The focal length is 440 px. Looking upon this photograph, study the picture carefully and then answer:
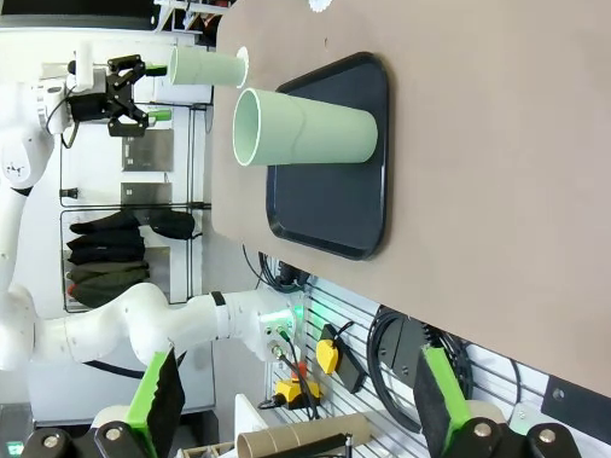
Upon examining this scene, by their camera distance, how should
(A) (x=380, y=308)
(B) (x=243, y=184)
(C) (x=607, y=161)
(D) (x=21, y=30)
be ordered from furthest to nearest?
1. (D) (x=21, y=30)
2. (B) (x=243, y=184)
3. (A) (x=380, y=308)
4. (C) (x=607, y=161)

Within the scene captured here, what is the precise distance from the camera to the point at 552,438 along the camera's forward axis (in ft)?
0.291

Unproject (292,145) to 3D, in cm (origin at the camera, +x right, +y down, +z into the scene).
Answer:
(-1.3, -9.0, 46.7)

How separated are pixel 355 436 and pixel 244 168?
1.959 feet

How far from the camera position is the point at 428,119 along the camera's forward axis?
1.459 ft

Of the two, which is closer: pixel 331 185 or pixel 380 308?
pixel 331 185

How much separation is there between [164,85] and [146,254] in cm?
170.4

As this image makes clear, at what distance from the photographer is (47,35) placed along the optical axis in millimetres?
3565

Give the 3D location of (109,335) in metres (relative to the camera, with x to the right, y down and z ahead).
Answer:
(-0.429, 0.233, 0.874)

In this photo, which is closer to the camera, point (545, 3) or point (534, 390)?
point (545, 3)

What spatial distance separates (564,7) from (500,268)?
23.5cm

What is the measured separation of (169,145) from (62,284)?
5.848ft

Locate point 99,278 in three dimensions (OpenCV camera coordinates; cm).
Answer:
(-190.6, 45.5, 373.4)

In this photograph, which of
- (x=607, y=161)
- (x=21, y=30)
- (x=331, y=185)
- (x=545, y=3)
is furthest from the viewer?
(x=21, y=30)

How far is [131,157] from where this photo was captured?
404.3cm

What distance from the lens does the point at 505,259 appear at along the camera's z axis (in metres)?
0.361

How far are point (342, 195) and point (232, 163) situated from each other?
48.3 centimetres

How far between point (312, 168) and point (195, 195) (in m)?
3.866

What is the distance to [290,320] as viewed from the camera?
1.008 m

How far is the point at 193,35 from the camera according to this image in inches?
152.33

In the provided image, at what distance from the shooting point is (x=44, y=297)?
3814 millimetres

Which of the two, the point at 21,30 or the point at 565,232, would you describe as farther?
the point at 21,30

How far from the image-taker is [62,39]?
363.5 cm
